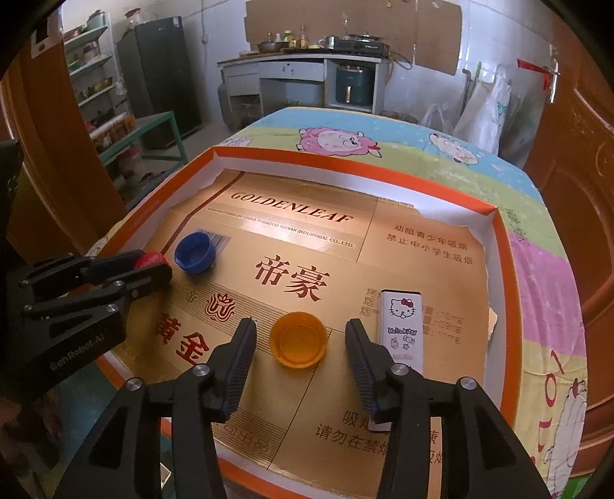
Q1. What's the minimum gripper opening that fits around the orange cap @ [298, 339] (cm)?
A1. 3.0 centimetres

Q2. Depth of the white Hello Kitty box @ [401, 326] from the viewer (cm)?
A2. Depth: 11.5 centimetres.

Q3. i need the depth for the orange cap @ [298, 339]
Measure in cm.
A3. Close to 12.3 centimetres.

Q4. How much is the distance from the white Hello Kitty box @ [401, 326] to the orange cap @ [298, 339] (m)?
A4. Roughly 0.055 metres in a straight line.

